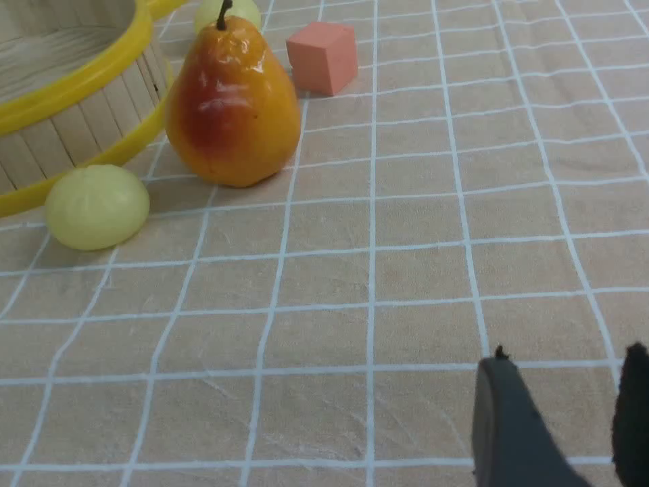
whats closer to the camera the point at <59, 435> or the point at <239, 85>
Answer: the point at <59, 435>
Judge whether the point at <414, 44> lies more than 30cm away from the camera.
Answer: yes
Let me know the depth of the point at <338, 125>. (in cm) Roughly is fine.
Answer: 42cm
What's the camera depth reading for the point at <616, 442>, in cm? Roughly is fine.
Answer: 11cm
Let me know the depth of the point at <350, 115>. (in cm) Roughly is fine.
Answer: 42cm
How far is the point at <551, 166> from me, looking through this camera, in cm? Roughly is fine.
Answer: 35cm
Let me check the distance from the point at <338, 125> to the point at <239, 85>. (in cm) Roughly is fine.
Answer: 10cm
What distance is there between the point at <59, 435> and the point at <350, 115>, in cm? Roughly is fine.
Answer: 27cm
